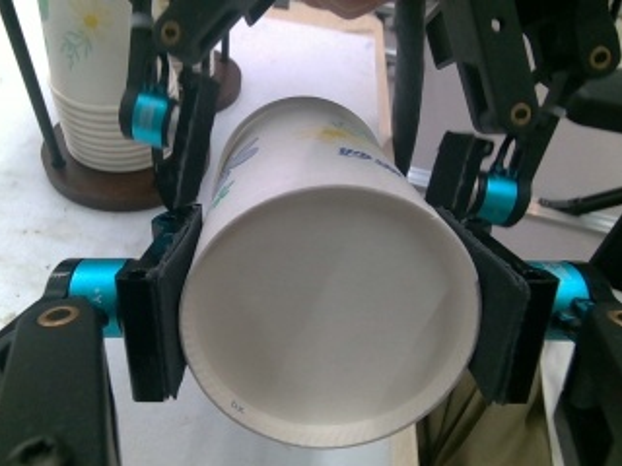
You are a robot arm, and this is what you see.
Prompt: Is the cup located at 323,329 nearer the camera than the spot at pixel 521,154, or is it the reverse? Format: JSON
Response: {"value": "cup located at 323,329"}

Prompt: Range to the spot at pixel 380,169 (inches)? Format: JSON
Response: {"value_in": 3.2}

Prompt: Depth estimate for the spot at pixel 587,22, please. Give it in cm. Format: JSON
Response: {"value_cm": 10.8}

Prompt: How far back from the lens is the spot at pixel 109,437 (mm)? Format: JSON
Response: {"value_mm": 49}

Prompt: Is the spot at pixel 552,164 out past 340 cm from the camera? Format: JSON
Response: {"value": false}

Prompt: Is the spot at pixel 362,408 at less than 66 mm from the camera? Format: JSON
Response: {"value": false}

